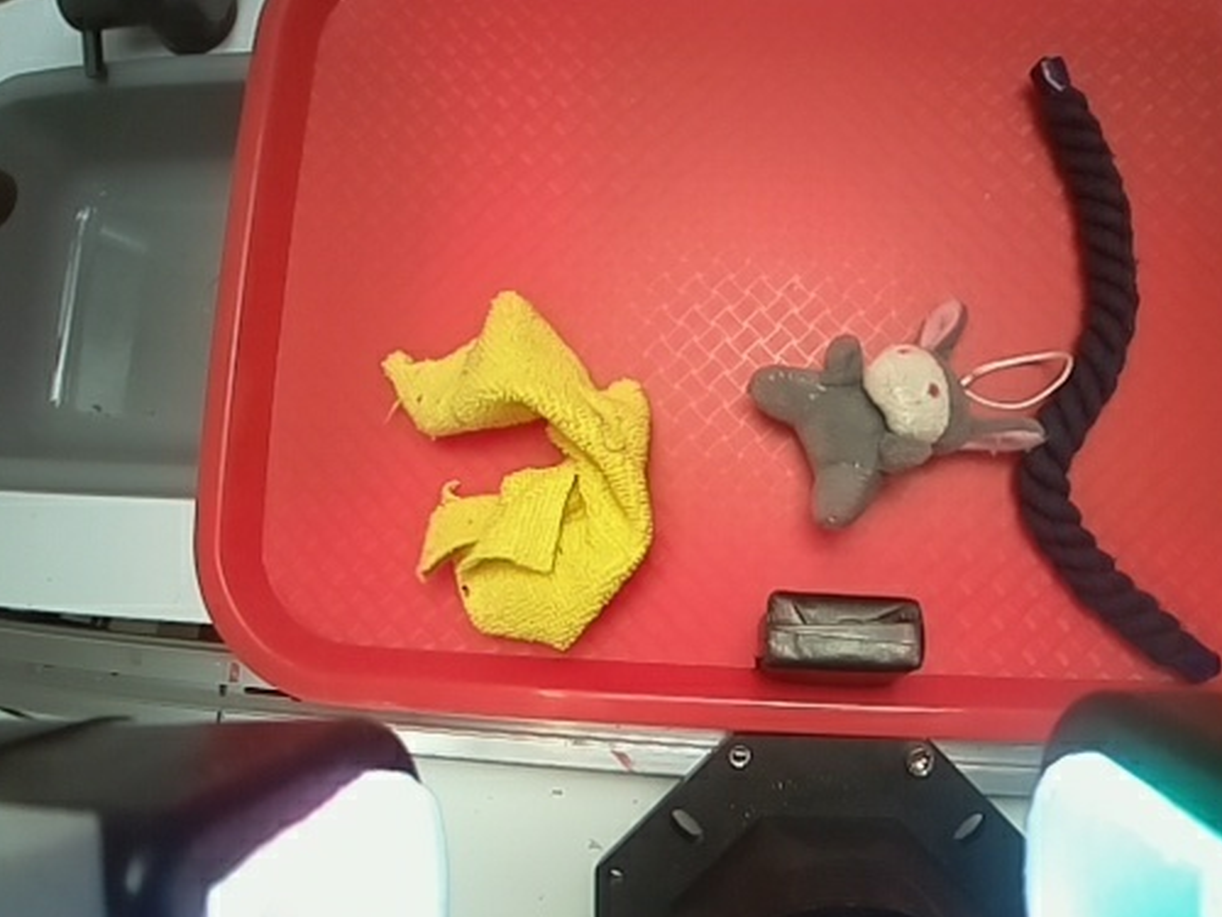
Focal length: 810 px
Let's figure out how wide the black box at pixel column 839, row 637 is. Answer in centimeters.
2.2 cm.
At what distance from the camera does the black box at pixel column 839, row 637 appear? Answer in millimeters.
244 mm.
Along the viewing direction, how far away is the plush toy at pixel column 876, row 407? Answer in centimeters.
25.8 cm.
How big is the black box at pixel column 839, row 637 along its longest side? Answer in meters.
0.048 m.
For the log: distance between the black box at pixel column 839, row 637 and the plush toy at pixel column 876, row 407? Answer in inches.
2.9 in.
